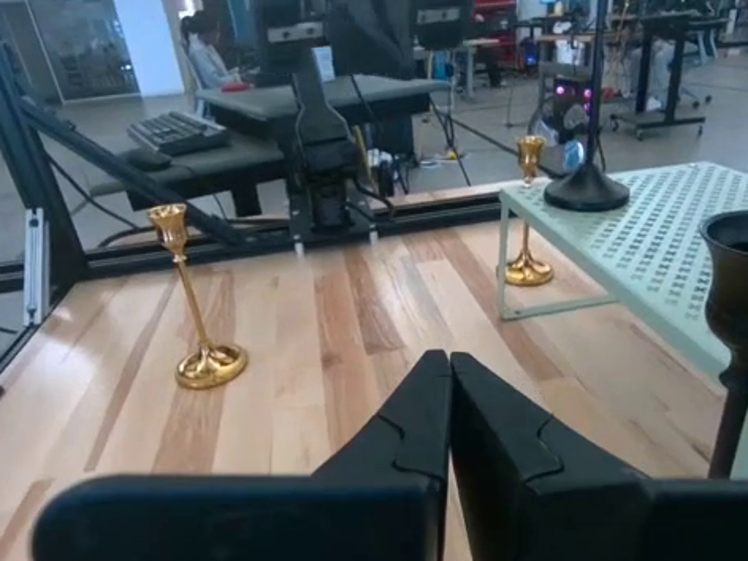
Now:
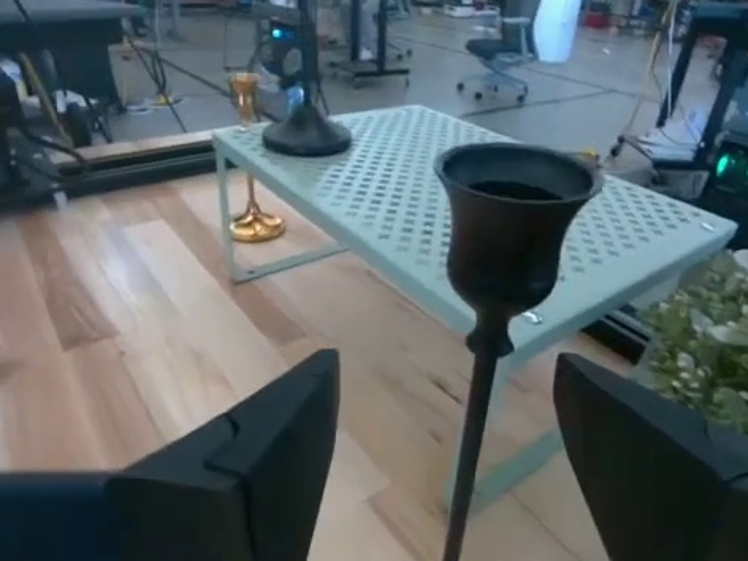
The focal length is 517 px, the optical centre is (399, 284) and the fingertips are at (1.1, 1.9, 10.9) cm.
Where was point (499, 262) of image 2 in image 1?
out of view
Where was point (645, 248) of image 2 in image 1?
out of view
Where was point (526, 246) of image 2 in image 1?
out of view
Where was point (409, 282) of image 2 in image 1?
[675, 334]
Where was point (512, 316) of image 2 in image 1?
out of view
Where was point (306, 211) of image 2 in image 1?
[579, 262]
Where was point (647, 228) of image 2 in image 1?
out of view
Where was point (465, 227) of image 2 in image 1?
[723, 278]
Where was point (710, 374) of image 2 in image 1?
out of view
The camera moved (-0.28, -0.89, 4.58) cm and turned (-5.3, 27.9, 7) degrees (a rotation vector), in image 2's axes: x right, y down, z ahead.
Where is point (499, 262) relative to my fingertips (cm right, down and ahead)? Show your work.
Same point in image 1: out of view, so can't triangulate
Depth by eye ≈ 10.1 cm
Right of the camera = (x − centre x) × depth / focal length = (499 − 399) × 10.1 / 517 = 2.0 cm
Down from the camera = (y − centre y) × depth / focal length = (262 − 284) × 10.1 / 517 = -0.4 cm
From the fingertips = (right, down, depth) − fingertips = (2.0, -0.4, 10.1) − (1.1, 1.9, 10.9) = (0.9, -2.3, -0.8) cm
Is that point where the fingertips would close? no
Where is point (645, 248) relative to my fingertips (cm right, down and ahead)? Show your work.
Same point in image 1: out of view, so can't triangulate
Depth by eye ≈ 28.9 cm
Right of the camera = (x − centre x) × depth / focal length = (645 − 399) × 28.9 / 517 = 13.8 cm
Down from the camera = (y − centre y) × depth / focal length = (248 − 284) × 28.9 / 517 = -2.0 cm
From the fingertips = (right, down, depth) − fingertips = (13.8, -2.0, 28.9) − (1.1, 1.9, 10.9) = (12.7, -3.9, 18.0) cm
Is that point where the fingertips would close? no
